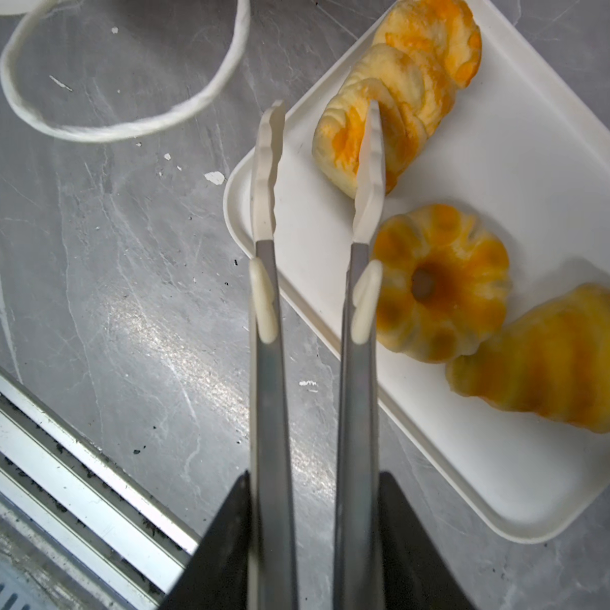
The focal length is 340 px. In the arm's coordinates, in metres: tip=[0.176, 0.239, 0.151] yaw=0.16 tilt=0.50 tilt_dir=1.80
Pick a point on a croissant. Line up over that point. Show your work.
Croissant: pixel (593, 354)
Going straight down, the gripper lands at: (309, 489)
Gap right in the image ≈ 0.151 m
Gap up in the image ≈ 0.021 m
Image right, in the arm's axes = (cos(yaw), sin(yaw)) = (cos(0.16), sin(0.16)) = (0.987, 0.159)
Image up, in the arm's axes = (-sin(yaw), cos(yaw)) = (-0.159, 0.987)
Move = gap right · image right + gap up · image up = 0.151 · (0.987, 0.159) + 0.021 · (-0.159, 0.987) = (0.146, 0.045) m
Goal = tip + move = (0.176, 0.239) + (0.146, 0.045) = (0.322, 0.284) m
Distance to move = √(0.146² + 0.045²) = 0.153 m
Lined up before moving (within 0.02 m)? 0.153 ≥ 0.02, so no
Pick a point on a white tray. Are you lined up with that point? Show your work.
White tray: pixel (522, 157)
Going straight down, the gripper lands at: (309, 489)
Gap right in the image ≈ 0.139 m
Gap up in the image ≈ 0.141 m
Image right, in the arm's axes = (cos(yaw), sin(yaw)) = (cos(0.16), sin(0.16)) = (0.987, 0.159)
Image up, in the arm's axes = (-sin(yaw), cos(yaw)) = (-0.159, 0.987)
Move = gap right · image right + gap up · image up = 0.139 · (0.987, 0.159) + 0.141 · (-0.159, 0.987) = (0.115, 0.161) m
Goal = tip + move = (0.176, 0.239) + (0.115, 0.161) = (0.291, 0.400) m
Distance to move = √(0.115² + 0.161²) = 0.198 m
Lined up (within 0.02 m)? 0.198 ≥ 0.02, so no
